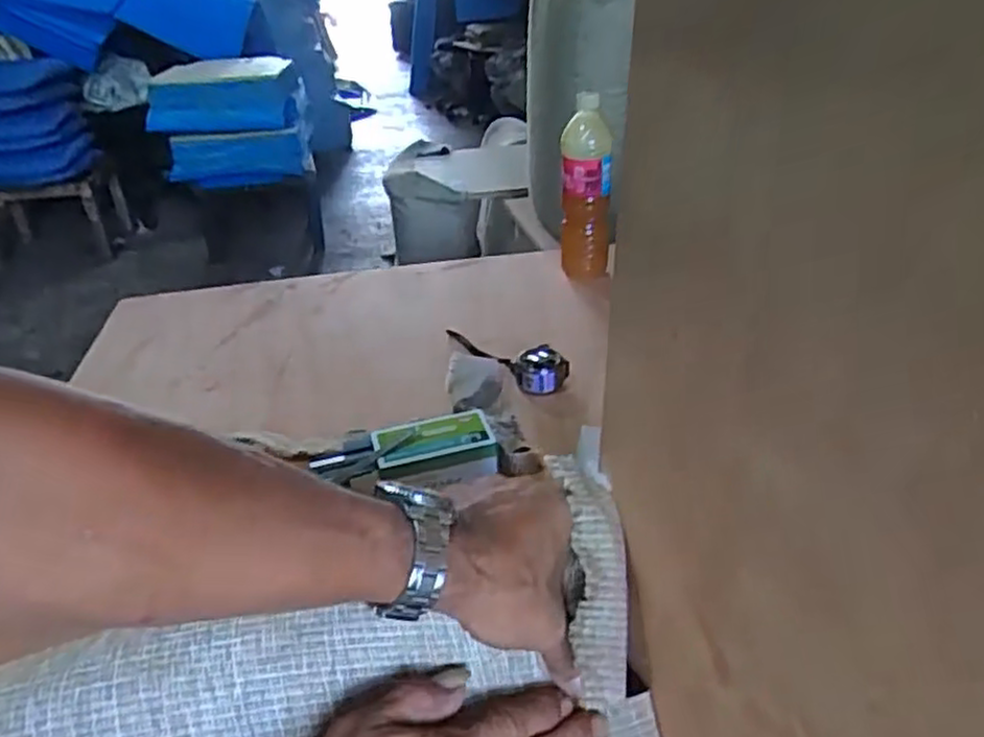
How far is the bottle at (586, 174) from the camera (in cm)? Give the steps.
Edges: (586, 91), (585, 279)
Physical span ≈ 28.5 cm
Apparent span = √((586 − 585)² + (279 − 91)²) = 188 px
Focal length ≈ 750 px
Depth = focal length × physical span ÷ apparent span = 750 × 28.5 ÷ 188 = 113.7 cm
